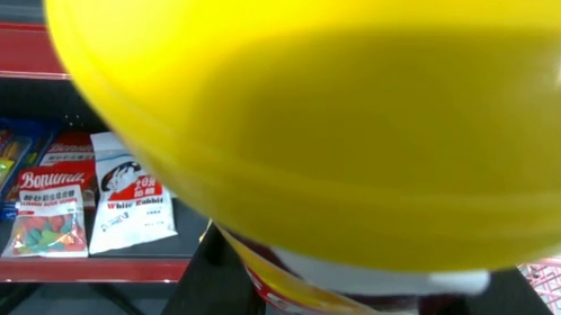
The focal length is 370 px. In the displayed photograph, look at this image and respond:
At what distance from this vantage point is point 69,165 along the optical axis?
2.236ft

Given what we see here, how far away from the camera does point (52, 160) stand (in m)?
0.714

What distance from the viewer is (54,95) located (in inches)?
29.19

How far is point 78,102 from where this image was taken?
75.3cm

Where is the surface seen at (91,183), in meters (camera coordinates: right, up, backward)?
(-0.325, -0.047, -0.661)

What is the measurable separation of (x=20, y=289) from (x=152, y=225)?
57.9cm

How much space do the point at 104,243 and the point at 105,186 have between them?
9.8 centimetres

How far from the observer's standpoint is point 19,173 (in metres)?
0.689

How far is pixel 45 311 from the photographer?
0.946 meters

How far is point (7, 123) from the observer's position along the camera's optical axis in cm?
75.4

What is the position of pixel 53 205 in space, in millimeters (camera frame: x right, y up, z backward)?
(-375, -80, -638)

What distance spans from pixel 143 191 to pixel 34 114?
12.55 inches

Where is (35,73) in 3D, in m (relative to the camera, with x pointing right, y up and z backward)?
(-0.194, 0.066, -0.310)

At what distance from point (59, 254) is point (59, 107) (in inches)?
12.05

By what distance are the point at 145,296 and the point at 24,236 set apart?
1.330 feet

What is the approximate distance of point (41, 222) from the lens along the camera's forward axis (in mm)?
631

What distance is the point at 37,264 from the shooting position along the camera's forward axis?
61.8cm
